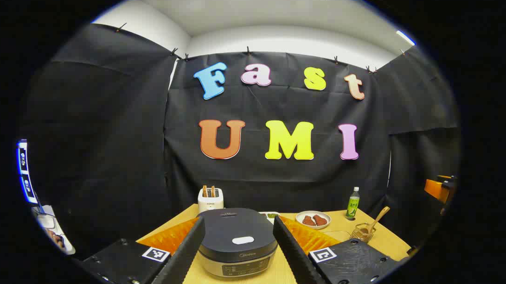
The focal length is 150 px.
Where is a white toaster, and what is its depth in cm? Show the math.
Position in the image: (210, 198)
Opposite edges: (197, 201), (223, 197)
Span in pixels = √((223 − 197)² + (201 − 197)²) = 26 px
Real span ≈ 12.0 cm
Distance = focal length × real span / span in pixels = 150 × 12.0 / 26 = 69.2 cm
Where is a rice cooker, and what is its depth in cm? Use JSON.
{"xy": [237, 247], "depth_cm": 24.7}
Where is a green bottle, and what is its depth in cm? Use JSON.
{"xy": [353, 202], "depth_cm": 61.1}
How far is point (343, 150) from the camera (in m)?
0.912
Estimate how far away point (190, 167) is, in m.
0.983
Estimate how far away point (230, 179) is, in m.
0.998
